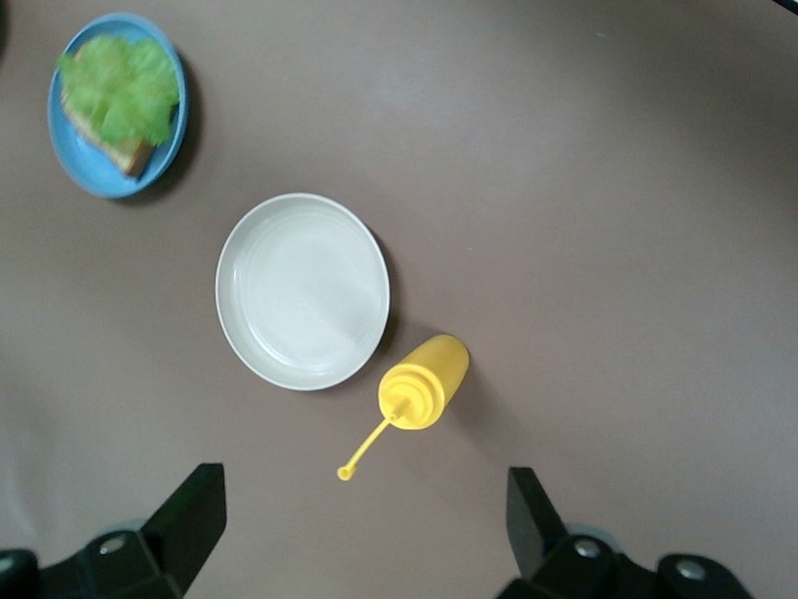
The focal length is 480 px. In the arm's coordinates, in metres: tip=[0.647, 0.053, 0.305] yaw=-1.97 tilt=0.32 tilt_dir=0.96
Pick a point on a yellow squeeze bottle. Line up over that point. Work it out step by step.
Yellow squeeze bottle: at (424, 382)
Going straight down, the gripper lands at: (488, 347)
Offset right in the image: about -0.024 m
Offset up in the image: about -0.004 m
Image right, in the arm's axes = (cos(yaw), sin(yaw)) = (cos(-1.97), sin(-1.97)) = (-0.389, -0.921)
Image up, in the arm's axes = (-sin(yaw), cos(yaw)) = (0.921, -0.389)
Move = offset right * image right + offset up * image up = -0.024 * (-0.389, -0.921) + (-0.004) * (0.921, -0.389) = (0.006, 0.024) m
Goal = tip + move = (0.647, 0.053) + (0.006, 0.024) = (0.653, 0.077) m
Length of the move = sqrt(0.006^2 + 0.024^2) = 0.025 m
Lined up before moving (within 0.02 m)? 0.025 >= 0.02, so no
